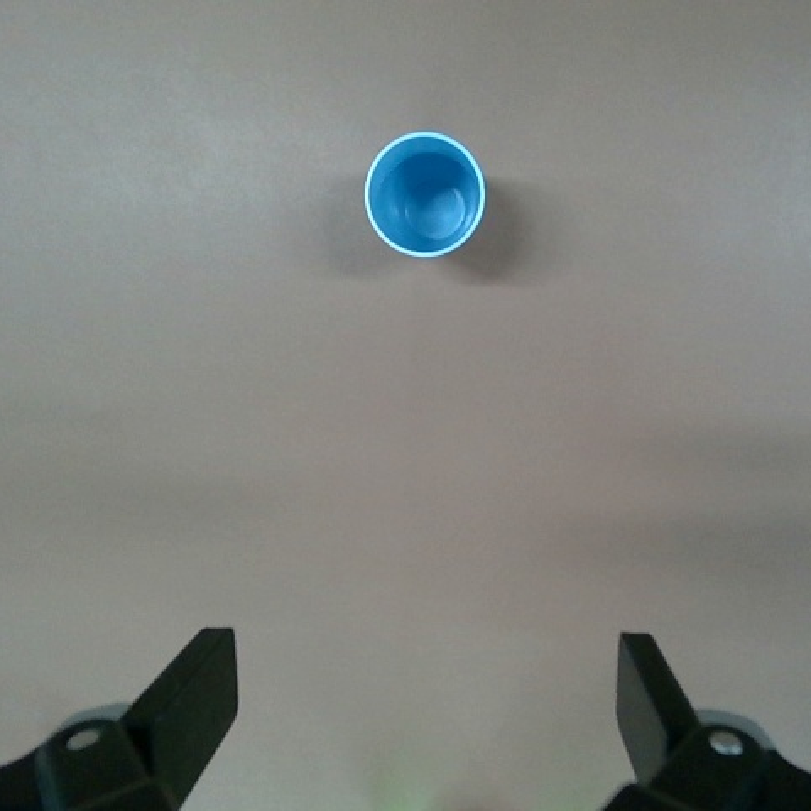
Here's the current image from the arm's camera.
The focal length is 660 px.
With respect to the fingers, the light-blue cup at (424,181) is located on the left.
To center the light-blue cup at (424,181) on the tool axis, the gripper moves 26 millimeters to the left and 197 millimeters up.
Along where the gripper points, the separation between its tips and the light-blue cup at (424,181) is 382 millimeters.
